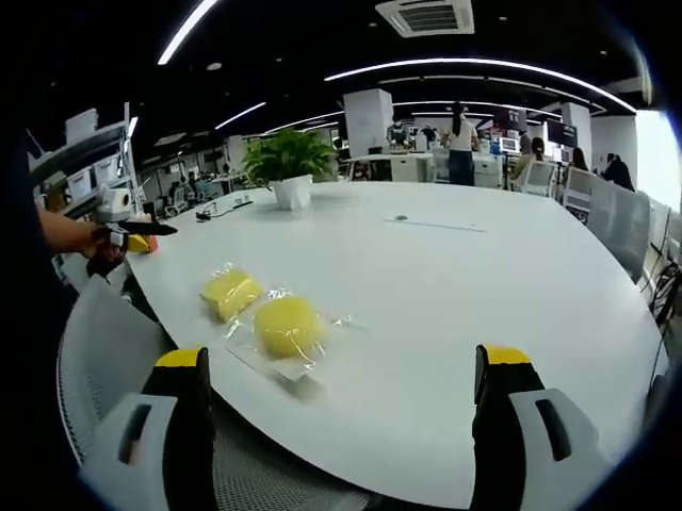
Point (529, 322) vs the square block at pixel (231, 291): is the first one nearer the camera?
yes
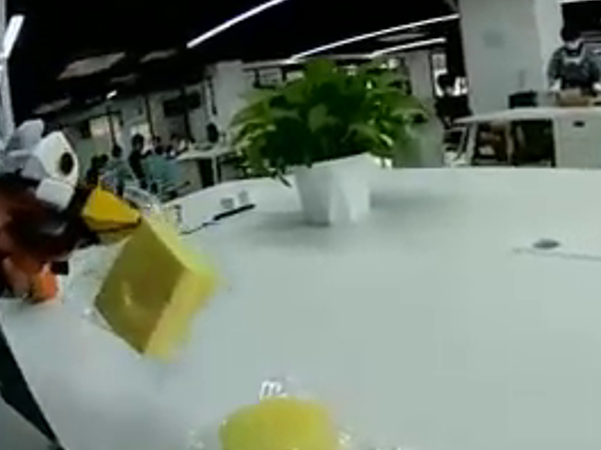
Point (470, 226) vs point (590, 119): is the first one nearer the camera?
yes
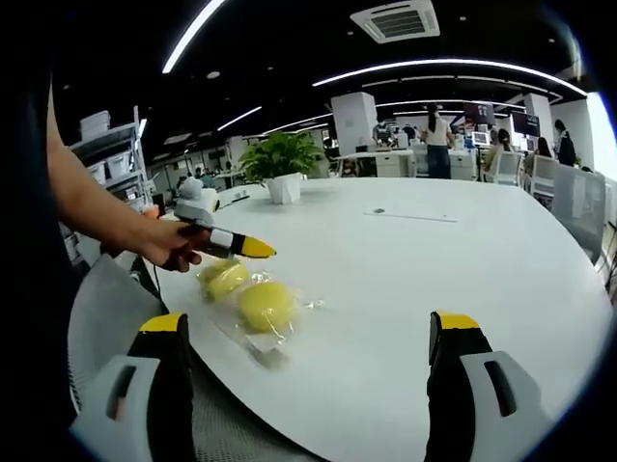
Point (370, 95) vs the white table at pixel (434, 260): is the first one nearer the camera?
no
